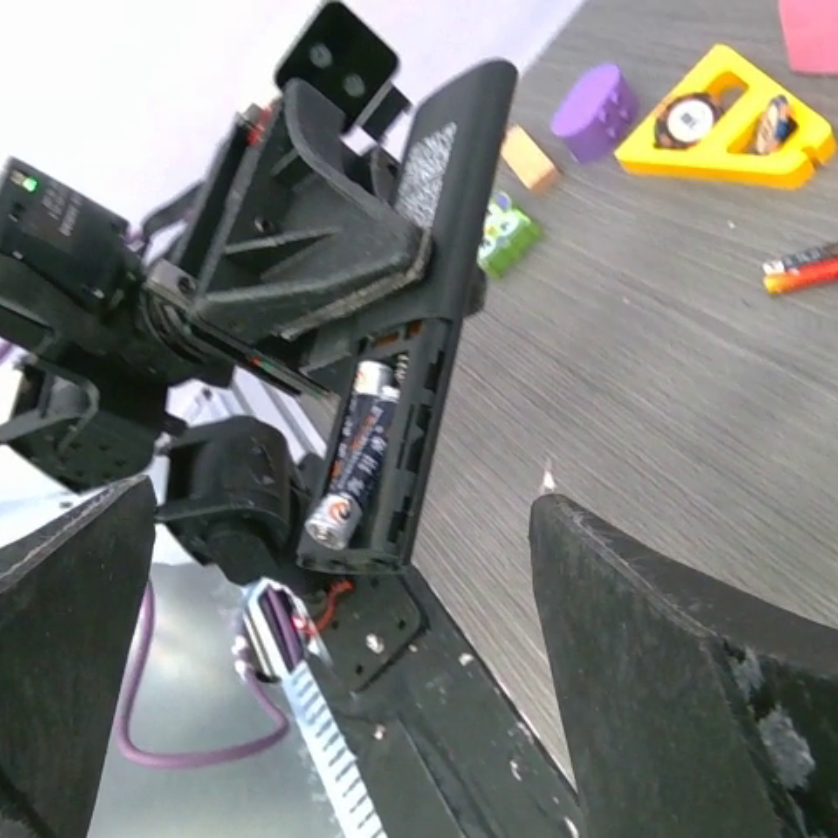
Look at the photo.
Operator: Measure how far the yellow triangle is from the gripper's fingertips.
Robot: approximately 42.2 centimeters
